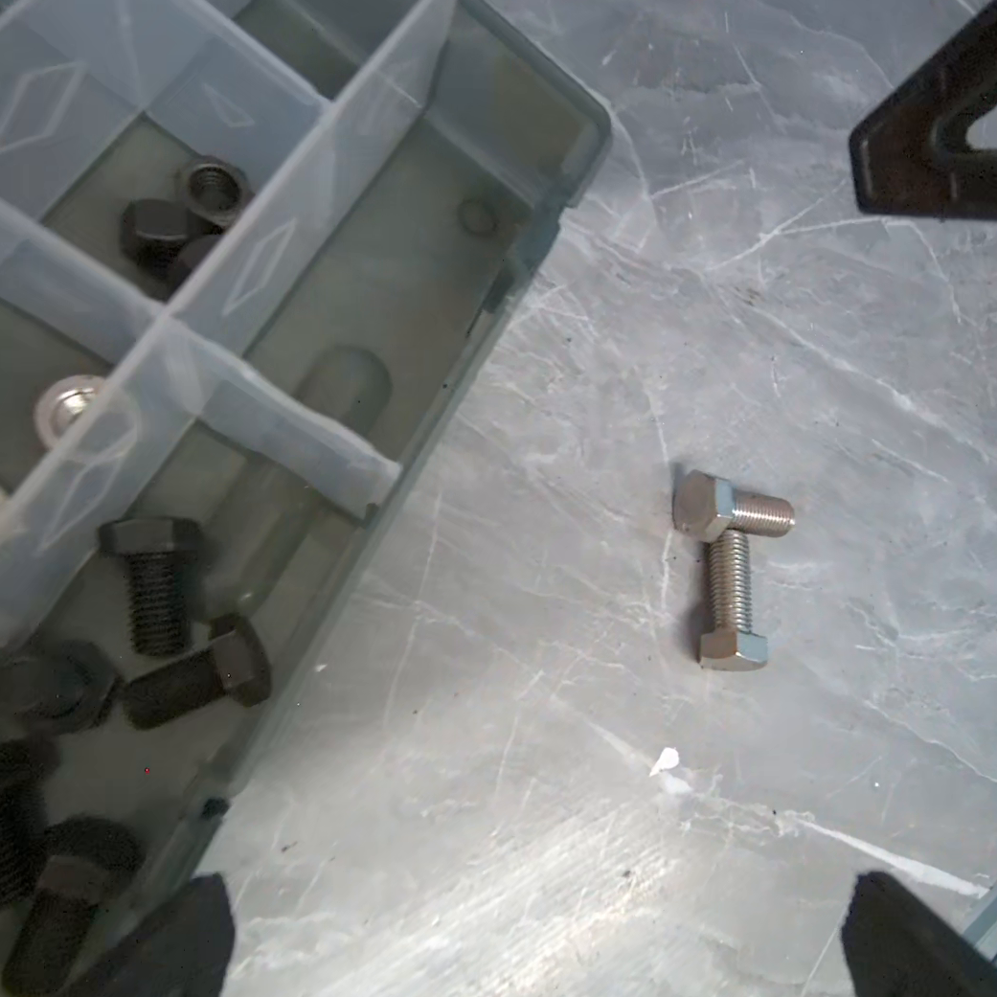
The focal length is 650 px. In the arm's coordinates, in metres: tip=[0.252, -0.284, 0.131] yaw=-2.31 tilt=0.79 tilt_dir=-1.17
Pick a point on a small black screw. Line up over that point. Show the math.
Small black screw: pixel (230, 669)
Where the gripper would land: (390, 812)
Offset right in the picture ≈ -0.047 m
Offset up in the picture ≈ 0.038 m
Picture right, in the arm's axes = (cos(yaw), sin(yaw)) = (cos(-2.31), sin(-2.31)) = (-0.674, -0.739)
Picture up, in the arm's axes = (-sin(yaw), cos(yaw)) = (0.739, -0.674)
Move = offset right × picture right + offset up × picture up = -0.047 × (-0.674, -0.739) + 0.038 × (0.739, -0.674) = (0.060, 0.009) m
Goal = tip + move = (0.252, -0.284) + (0.060, 0.009) = (0.312, -0.275) m
Distance to move = √(0.060² + 0.009²) = 0.061 m
Lined up before moving (within 0.02 m)? 0.061 ≥ 0.02, so no
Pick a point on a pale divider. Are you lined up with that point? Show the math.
Pale divider: pixel (230, 299)
Where the gripper would land: (390, 812)
Offset right in the picture ≈ -0.056 m
Offset up in the picture ≈ 0.129 m
Picture right, in the arm's axes = (cos(yaw), sin(yaw)) = (cos(-2.31), sin(-2.31)) = (-0.674, -0.739)
Picture up, in the arm's axes = (-sin(yaw), cos(yaw)) = (0.739, -0.674)
Move = offset right × picture right + offset up × picture up = -0.056 × (-0.674, -0.739) + 0.129 × (0.739, -0.674) = (0.133, -0.046) m
Goal = tip + move = (0.252, -0.284) + (0.133, -0.046) = (0.385, -0.330) m
Distance to move = √(0.133² + (-0.046)²) = 0.141 m
Lined up (within 0.02 m)? 0.141 ≥ 0.02, so no
